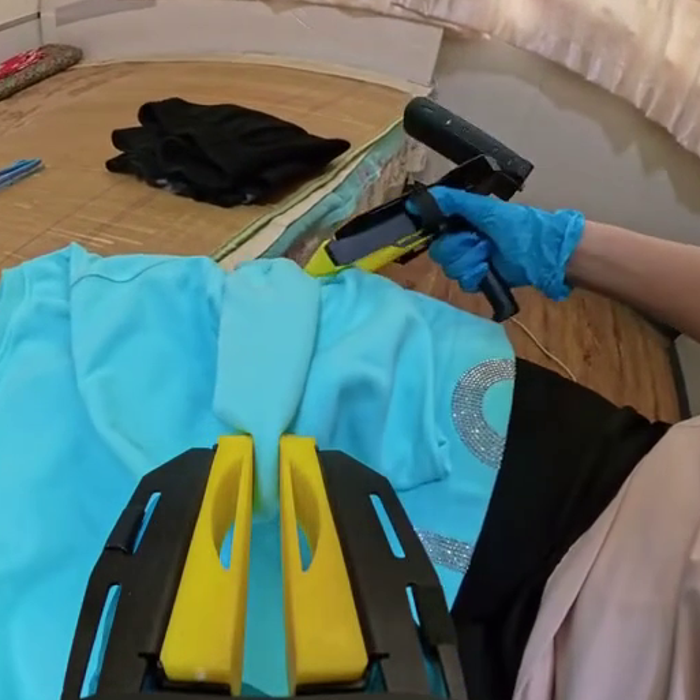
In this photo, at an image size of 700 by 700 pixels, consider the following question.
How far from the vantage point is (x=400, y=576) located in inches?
2.83

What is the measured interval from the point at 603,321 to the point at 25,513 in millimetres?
2318

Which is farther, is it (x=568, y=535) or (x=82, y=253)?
(x=82, y=253)

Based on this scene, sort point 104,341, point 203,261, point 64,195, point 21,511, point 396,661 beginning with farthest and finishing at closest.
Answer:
point 64,195 > point 203,261 > point 104,341 > point 21,511 > point 396,661

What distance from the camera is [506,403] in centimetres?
28.3

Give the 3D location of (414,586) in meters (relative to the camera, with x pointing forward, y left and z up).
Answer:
(0.070, -0.015, -0.048)

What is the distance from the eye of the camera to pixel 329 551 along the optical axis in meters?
0.076

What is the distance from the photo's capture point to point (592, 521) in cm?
21.6

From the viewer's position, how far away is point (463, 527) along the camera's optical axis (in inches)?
9.48

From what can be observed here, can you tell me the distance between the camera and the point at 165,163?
544mm

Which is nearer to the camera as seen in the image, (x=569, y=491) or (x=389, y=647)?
(x=389, y=647)

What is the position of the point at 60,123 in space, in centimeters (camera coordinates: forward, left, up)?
(87.9, 81.8, 76.3)

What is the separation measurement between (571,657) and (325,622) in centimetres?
19.6

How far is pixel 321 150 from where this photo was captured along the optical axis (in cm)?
67.5

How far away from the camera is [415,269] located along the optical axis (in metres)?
1.630

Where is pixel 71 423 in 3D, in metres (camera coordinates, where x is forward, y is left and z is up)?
(0.277, 0.245, -0.055)

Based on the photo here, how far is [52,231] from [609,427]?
754 millimetres

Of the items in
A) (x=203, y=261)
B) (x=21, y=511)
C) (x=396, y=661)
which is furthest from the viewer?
(x=203, y=261)

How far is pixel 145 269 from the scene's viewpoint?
385mm

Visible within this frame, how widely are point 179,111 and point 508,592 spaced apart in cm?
81.5

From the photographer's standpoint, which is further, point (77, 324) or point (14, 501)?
point (77, 324)

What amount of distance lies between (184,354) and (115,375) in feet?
0.226

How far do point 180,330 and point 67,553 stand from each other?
0.225 metres
